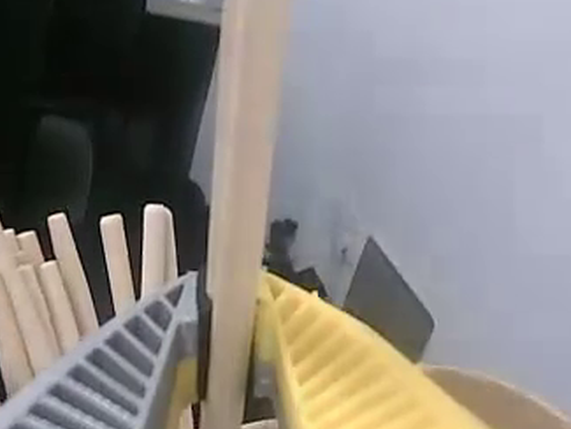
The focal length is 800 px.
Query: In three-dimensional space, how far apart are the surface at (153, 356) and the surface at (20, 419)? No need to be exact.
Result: about 20 millimeters
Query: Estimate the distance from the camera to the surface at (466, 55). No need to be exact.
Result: about 986 millimeters
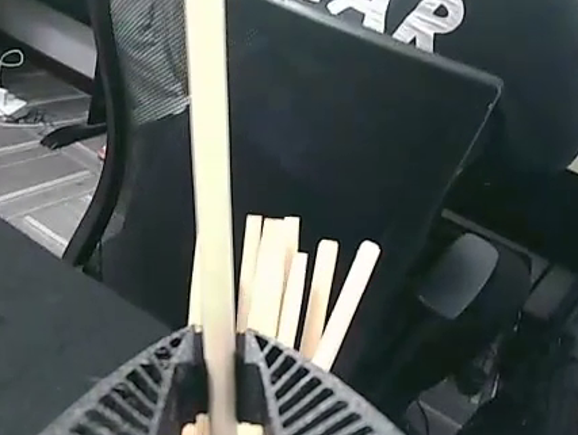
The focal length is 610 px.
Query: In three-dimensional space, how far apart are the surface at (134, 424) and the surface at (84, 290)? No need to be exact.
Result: about 328 millimeters
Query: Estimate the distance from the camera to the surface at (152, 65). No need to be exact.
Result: about 551 millimeters
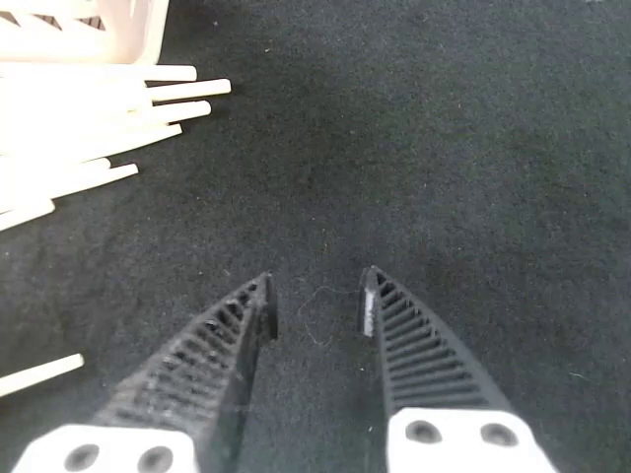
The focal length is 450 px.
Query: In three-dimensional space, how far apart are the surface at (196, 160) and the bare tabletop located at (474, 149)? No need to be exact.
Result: about 123 millimeters
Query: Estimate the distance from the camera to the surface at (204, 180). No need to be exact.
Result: about 190 millimeters
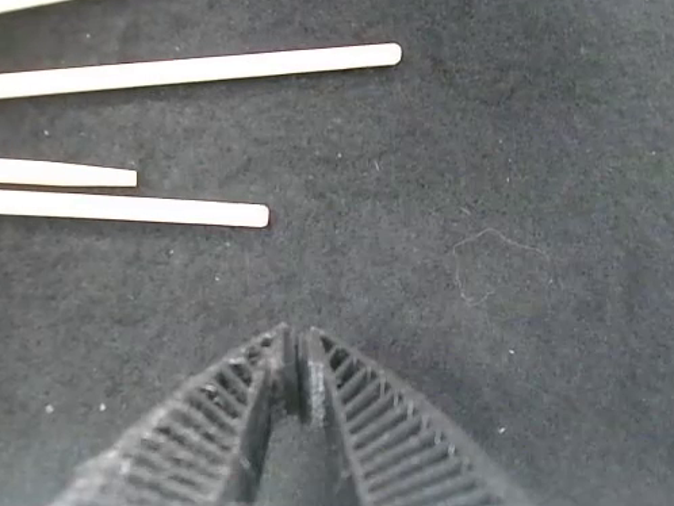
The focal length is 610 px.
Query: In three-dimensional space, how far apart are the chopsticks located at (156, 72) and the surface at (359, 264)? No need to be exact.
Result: about 76 millimeters
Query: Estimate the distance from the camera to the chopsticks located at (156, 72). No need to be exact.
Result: about 168 millimeters
